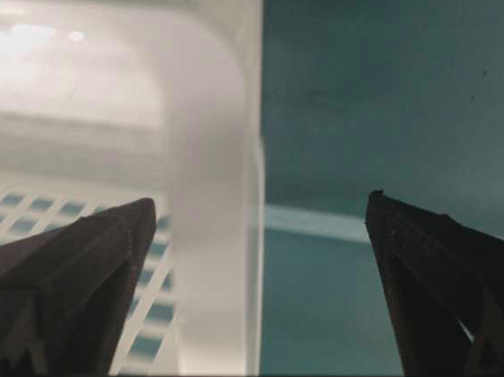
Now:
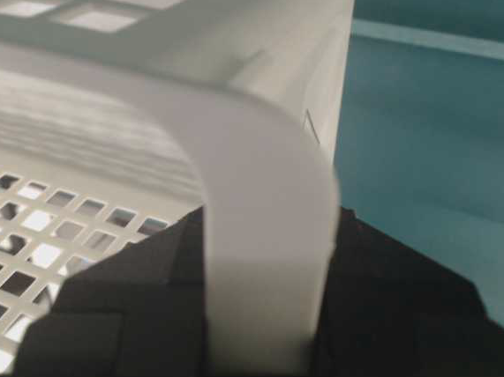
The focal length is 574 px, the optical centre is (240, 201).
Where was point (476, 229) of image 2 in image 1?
out of view
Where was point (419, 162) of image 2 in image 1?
hidden
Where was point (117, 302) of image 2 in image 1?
moved
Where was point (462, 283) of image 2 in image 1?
on the gripper
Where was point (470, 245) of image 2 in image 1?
out of view
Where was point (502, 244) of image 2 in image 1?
out of view
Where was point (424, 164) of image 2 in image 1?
hidden
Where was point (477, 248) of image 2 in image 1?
out of view
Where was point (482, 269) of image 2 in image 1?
out of view
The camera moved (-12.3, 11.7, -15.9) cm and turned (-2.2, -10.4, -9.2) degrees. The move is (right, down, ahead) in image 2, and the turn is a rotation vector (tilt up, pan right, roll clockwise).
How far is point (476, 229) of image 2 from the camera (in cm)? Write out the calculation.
Same point in image 1: out of view, so can't triangulate
Depth: about 51.3 cm
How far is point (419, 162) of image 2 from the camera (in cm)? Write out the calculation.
Same point in image 1: hidden, so can't triangulate
Depth: about 50.8 cm
